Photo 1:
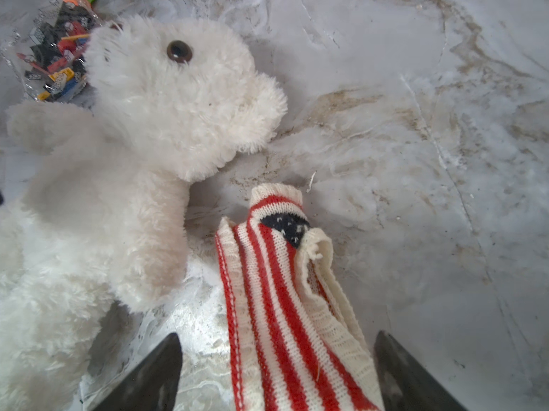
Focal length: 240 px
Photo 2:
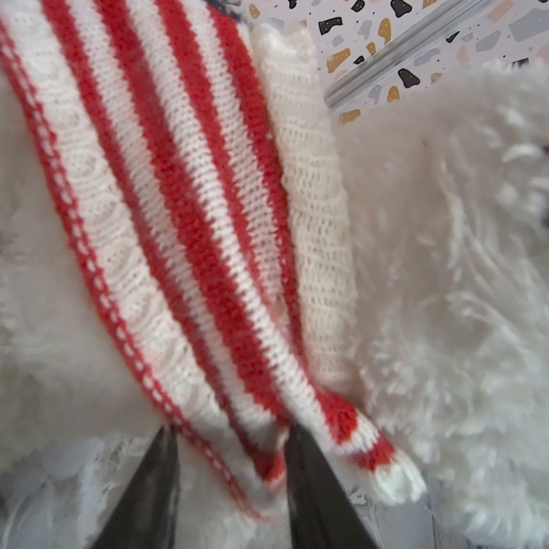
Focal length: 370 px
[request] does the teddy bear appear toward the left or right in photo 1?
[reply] Left.
